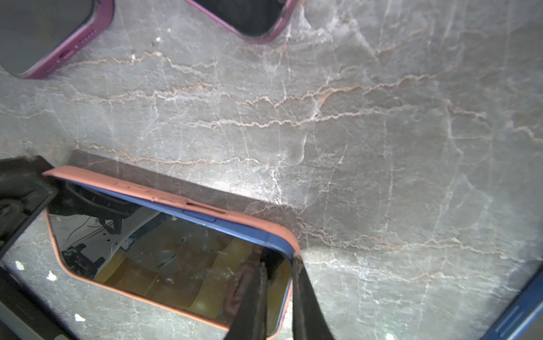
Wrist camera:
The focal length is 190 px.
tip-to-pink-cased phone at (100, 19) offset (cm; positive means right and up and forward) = -8, +10, +4
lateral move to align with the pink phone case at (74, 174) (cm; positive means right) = -11
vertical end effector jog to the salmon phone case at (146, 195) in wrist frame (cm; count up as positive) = +3
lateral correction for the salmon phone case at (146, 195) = left
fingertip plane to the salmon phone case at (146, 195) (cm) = 2
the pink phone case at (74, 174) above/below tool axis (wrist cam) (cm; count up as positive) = +4
